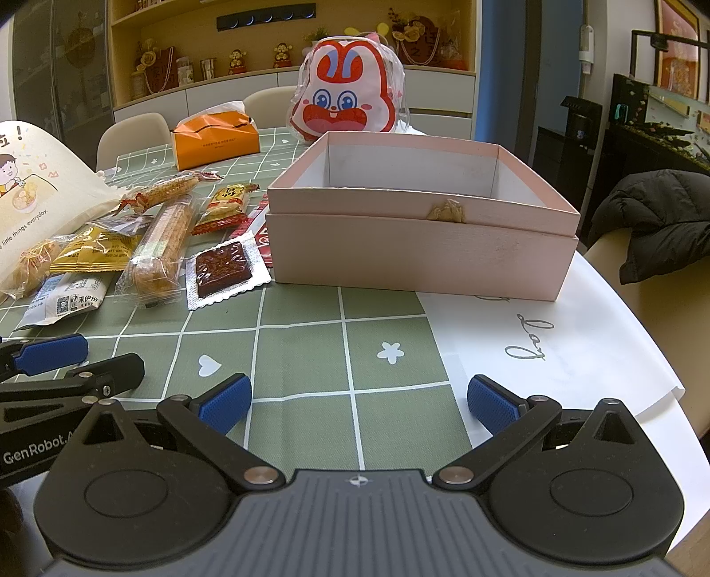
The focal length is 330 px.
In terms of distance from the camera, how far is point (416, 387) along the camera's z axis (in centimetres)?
15.7

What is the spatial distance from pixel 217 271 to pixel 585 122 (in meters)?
2.310

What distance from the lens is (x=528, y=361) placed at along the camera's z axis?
0.548 ft

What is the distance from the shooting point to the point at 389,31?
46.24 inches

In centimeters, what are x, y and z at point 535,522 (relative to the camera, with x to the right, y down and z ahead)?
(2.9, 3.6, 3.9)

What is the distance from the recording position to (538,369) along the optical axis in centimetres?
16.2

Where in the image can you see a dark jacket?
(657, 218)

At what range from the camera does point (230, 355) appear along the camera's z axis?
0.172 meters

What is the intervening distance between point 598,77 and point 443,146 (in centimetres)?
216.9

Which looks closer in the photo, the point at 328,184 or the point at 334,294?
the point at 334,294

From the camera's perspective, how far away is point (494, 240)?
18.8 centimetres

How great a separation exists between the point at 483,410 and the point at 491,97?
3429 millimetres

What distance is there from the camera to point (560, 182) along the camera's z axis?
179.5cm

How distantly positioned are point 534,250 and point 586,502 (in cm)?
17.7

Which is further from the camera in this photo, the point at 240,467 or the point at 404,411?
the point at 404,411

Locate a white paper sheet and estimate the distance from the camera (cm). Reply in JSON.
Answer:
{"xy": [555, 351], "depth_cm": 17.2}

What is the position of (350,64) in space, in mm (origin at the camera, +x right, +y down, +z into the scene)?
(-12, -399, 459)

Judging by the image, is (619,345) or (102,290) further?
(102,290)

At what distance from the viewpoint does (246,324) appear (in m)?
0.190
